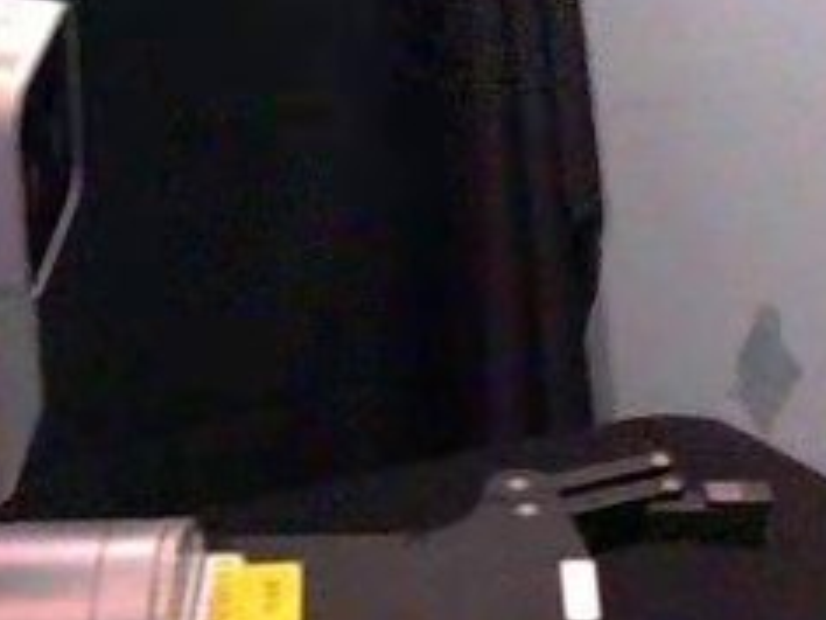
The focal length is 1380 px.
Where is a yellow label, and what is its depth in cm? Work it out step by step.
Location: (250, 600)
Endpoints: (201, 600), (302, 600)
Span in the image = 302 - 201 = 101 px
True span: about 2.4 cm
Depth = focal length * true span / span in the image = 1380 * 2.4 / 101 = 32.8 cm
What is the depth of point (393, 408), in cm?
101.0
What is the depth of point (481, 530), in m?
0.348
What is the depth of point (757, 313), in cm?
78.8
